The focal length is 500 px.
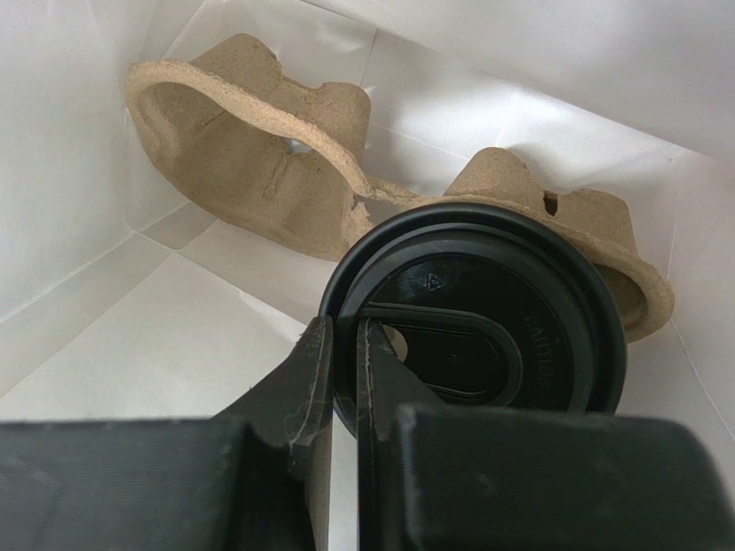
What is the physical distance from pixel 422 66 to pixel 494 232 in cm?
10.4

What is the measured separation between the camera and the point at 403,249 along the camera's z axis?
14.2cm

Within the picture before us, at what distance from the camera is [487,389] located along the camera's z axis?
5.99 inches

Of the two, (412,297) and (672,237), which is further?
(672,237)

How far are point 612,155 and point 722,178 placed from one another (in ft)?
0.146

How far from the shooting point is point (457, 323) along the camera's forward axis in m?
0.145

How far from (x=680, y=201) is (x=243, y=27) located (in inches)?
8.15

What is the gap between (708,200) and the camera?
0.707ft

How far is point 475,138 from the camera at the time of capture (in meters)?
0.222

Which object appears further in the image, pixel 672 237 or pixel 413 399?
pixel 672 237

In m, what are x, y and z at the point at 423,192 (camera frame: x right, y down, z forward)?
(0.026, -0.039, 0.236)

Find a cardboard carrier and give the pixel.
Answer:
(251, 149)

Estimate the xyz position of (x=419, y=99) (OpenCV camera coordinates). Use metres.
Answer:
(0.023, -0.078, 0.219)

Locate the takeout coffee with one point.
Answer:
[481,310]

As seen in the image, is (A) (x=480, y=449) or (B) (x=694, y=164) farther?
(B) (x=694, y=164)

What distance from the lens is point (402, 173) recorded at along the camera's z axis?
23.4cm

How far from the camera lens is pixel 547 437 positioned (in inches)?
1.32

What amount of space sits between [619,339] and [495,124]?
0.371 ft

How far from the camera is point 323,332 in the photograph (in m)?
0.128
